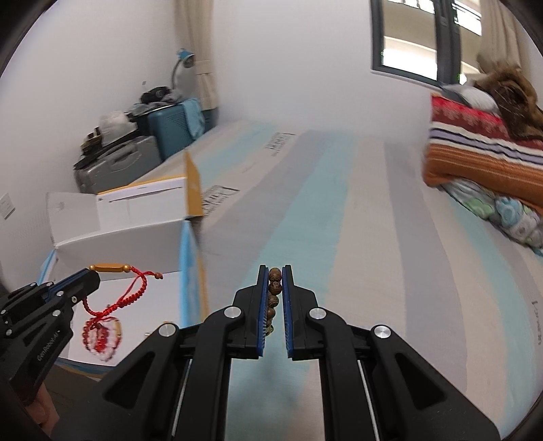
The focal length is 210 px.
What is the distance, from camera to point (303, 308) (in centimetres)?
8.1

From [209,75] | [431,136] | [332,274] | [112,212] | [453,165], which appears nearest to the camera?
[332,274]

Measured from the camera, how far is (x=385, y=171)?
76.7 cm

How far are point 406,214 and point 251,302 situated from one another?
61.4 centimetres

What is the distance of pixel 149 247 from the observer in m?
0.324

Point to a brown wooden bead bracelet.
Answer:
[274, 288]

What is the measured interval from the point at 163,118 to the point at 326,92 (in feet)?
2.951

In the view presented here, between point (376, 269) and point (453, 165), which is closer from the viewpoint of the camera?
point (376, 269)

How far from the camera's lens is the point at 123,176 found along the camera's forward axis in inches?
29.87

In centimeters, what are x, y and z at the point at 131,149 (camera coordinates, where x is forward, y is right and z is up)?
(78.2, -70.0, 34.4)

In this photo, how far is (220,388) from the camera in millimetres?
40

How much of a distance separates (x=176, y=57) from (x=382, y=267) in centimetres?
166.4

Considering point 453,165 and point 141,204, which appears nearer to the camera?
point 141,204

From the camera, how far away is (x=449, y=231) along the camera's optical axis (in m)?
0.476

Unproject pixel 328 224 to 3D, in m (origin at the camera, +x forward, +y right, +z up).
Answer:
(0.510, 0.128, -0.007)

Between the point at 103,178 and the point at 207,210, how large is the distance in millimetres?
586

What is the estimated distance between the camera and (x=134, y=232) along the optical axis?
0.299 metres

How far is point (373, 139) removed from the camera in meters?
1.015
